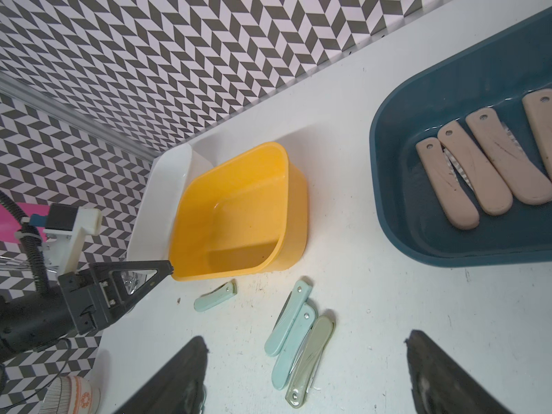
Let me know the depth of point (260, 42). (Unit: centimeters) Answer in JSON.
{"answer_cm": 40.8}
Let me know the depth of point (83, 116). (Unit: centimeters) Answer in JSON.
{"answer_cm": 65.8}
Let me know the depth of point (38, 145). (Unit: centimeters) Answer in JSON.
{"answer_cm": 60.1}
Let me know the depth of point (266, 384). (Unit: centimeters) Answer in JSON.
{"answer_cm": 27.1}
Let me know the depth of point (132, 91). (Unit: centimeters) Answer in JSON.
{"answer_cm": 55.5}
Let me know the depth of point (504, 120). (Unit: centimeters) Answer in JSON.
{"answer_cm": 21.9}
